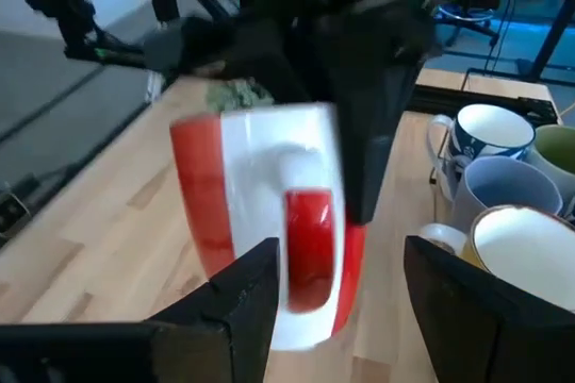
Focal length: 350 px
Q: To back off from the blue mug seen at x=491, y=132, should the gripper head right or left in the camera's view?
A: left
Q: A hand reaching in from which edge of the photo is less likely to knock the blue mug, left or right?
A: left
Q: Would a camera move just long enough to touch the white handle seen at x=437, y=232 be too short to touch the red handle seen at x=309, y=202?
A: no
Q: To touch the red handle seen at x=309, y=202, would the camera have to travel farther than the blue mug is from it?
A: no
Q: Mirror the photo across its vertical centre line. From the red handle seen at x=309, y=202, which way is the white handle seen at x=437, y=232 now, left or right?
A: left
